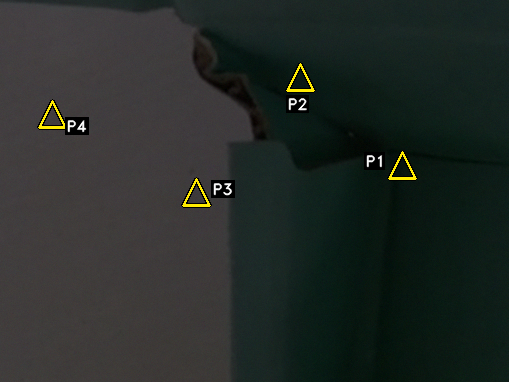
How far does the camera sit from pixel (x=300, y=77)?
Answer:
In camera coordinates, pixel (x=300, y=77) has a depth of 0.082 m.
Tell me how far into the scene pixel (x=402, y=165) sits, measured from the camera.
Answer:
The picture puts pixel (x=402, y=165) at a depth of 0.094 m.
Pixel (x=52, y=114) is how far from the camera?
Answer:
Pixel (x=52, y=114) lies at roughly 0.109 m from the camera.
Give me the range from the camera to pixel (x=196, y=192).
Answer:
From the viewpoint of this photo, pixel (x=196, y=192) is 0.106 m away.
